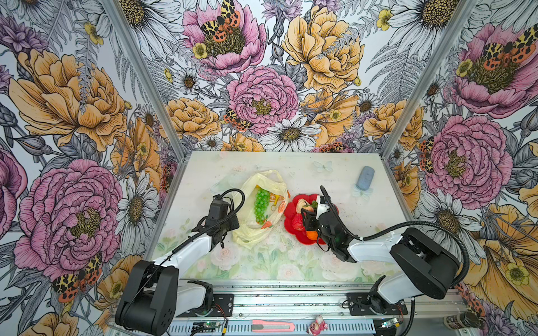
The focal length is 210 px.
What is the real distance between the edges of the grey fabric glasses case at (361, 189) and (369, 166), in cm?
15.9
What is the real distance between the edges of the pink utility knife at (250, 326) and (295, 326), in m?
0.15
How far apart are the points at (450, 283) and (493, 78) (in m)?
0.64
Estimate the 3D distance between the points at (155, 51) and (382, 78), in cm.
95.4
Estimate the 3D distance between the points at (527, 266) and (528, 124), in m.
0.38
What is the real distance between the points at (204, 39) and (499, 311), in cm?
134.9
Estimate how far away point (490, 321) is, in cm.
67.2
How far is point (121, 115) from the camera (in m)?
0.79
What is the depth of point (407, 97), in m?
1.01
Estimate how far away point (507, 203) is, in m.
0.62
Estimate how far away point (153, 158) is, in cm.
99.4
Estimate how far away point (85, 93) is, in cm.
63.2
